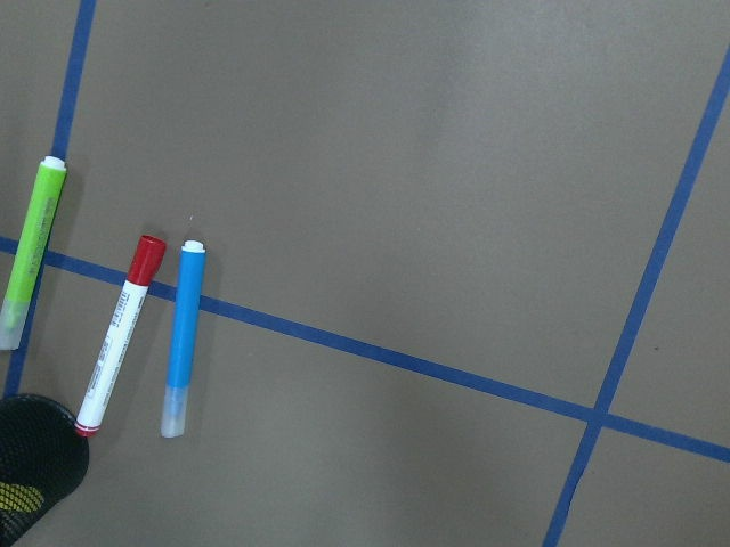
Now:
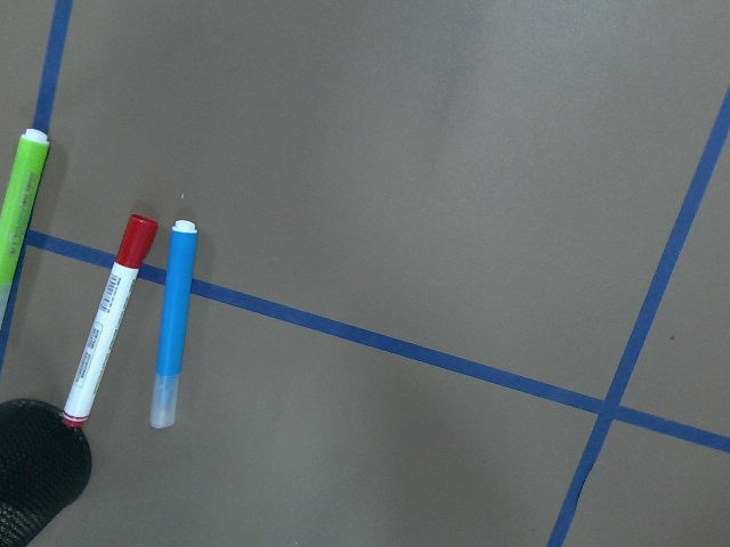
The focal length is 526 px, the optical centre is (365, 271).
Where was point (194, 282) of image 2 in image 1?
[203, 298]
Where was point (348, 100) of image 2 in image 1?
[347, 127]
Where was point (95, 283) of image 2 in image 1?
[108, 299]
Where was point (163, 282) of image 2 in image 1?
[173, 298]
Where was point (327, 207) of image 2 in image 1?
[328, 227]
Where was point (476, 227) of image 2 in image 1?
[468, 245]
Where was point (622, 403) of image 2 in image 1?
[610, 412]
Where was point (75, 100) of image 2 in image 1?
[91, 129]
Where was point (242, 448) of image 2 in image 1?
[248, 456]
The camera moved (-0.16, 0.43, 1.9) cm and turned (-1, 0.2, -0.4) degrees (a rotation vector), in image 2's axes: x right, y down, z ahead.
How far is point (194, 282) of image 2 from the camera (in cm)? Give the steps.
In image 1: (203, 298)
Lens distortion: small
Without the rotation = (203, 298) rotated by (1, -0.2, 0.4) degrees = (201, 288)
Parallax in x = 201 - 194 = 7 px, too small to triangulate
Estimated depth ≈ 33.6 cm
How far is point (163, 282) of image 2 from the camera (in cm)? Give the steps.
In image 1: (173, 298)
Lens distortion: small
Without the rotation = (173, 298) rotated by (1, -0.2, 0.4) degrees = (171, 287)
Parallax in x = 171 - 163 = 8 px, too small to triangulate
Estimated depth ≈ 33.7 cm
